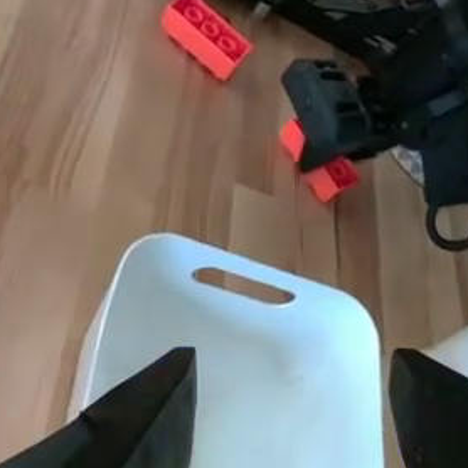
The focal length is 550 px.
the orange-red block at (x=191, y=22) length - 6.4 cm
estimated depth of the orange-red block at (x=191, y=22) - 39.8 cm
